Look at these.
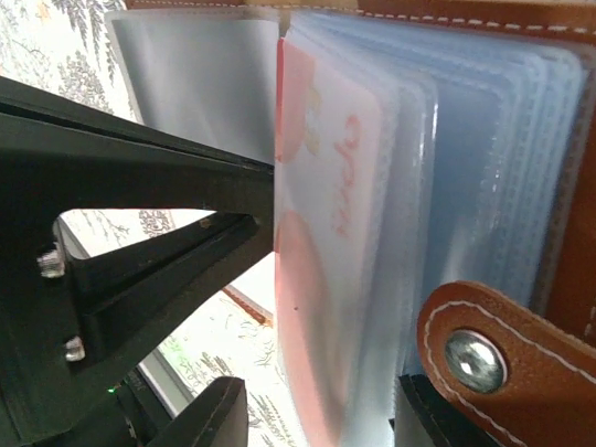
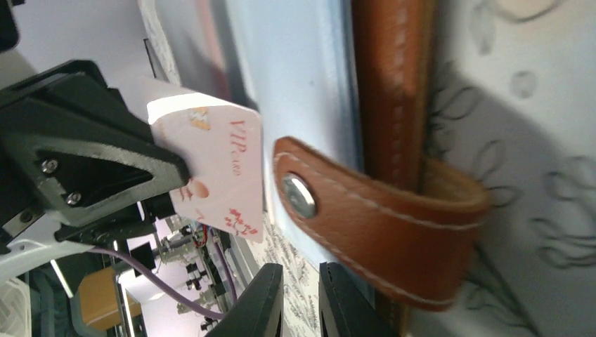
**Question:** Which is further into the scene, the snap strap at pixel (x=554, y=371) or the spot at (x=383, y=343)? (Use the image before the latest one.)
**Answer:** spot at (x=383, y=343)

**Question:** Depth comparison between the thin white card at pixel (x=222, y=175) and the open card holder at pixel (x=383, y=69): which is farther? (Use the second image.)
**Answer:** thin white card

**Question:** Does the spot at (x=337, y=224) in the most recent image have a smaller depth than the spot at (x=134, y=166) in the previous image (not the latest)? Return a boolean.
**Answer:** true

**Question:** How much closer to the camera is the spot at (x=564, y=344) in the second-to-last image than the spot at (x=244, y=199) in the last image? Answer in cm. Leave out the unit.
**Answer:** 8.8

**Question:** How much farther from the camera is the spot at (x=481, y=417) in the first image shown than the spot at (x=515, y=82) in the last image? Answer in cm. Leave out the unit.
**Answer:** 2.9

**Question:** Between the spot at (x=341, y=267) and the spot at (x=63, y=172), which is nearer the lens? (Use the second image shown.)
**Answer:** spot at (x=341, y=267)

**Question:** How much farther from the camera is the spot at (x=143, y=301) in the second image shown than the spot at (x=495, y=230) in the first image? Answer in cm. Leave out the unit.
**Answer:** 337.9

